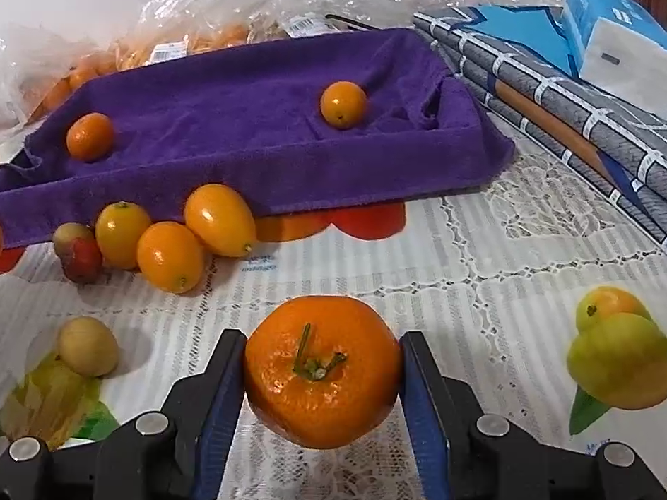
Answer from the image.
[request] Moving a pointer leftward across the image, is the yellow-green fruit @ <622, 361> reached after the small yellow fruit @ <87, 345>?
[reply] no
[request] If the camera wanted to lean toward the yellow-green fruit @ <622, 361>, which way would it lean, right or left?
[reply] right
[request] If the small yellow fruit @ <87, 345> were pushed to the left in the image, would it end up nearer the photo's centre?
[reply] no
